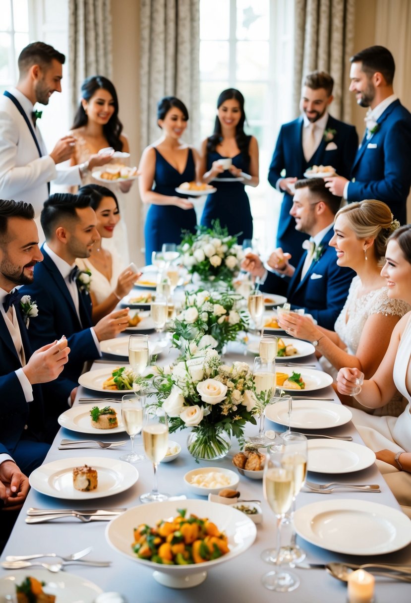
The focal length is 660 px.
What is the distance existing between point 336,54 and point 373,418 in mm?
4724

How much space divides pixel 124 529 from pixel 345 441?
0.76 m

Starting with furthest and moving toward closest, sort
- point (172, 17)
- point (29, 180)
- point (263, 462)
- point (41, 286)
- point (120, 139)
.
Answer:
point (172, 17) → point (120, 139) → point (29, 180) → point (41, 286) → point (263, 462)

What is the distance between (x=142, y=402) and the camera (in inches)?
63.4

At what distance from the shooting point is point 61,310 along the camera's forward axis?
2848 millimetres

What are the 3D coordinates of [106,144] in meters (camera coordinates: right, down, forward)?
(-0.77, -1.22, 5.09)

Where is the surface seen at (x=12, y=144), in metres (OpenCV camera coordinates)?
(-1.13, -0.92, 3.82)

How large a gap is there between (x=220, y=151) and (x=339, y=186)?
65.9 inches

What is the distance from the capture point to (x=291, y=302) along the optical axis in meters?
3.74

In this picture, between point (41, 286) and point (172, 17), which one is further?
point (172, 17)

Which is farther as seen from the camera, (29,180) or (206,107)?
(206,107)

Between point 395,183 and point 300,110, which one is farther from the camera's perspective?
point 300,110

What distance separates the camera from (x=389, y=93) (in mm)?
4312

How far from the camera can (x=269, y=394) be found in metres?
1.75

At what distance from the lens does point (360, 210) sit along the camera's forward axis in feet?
8.96

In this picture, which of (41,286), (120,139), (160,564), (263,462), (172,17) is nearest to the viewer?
(160,564)

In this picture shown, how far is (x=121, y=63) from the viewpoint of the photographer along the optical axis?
6469 mm

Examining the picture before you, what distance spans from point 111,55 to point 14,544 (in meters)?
5.77

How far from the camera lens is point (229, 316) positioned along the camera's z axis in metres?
2.43

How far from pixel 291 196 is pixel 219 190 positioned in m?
0.72

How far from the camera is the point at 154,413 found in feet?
4.78

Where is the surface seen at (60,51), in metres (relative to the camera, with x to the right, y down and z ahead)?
(-1.37, -2.36, 6.17)

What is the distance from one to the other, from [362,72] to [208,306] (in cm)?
262
